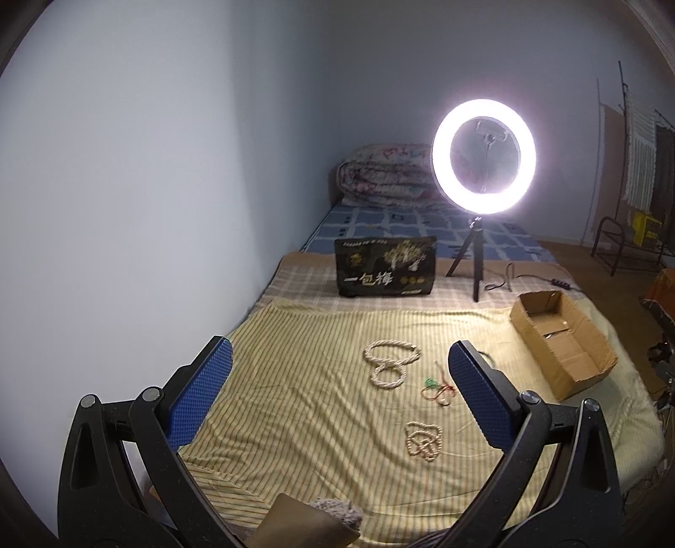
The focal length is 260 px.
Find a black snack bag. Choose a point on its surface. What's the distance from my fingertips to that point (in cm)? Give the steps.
Where the fingertips would meet: pixel (337, 333), depth ~ 13.1 cm
Black snack bag: pixel (373, 267), depth ~ 60.2 cm
Forward = object depth - fingertip depth = 60.2 - 13.1 = 47.1 cm
Right of the fingertips ~ 8.4 cm
Down from the fingertips ~ -3.1 cm
Straight-line distance = sqrt(forward**2 + right**2 + down**2) = sqrt(47.1**2 + 8.4**2 + (-3.1)**2) = 47.9 cm
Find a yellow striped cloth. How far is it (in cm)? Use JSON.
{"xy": [298, 423], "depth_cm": 33.9}
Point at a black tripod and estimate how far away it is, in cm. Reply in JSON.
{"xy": [474, 236], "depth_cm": 57.2}
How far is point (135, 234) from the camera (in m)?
0.278
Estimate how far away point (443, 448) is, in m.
0.283
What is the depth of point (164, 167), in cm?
31.4
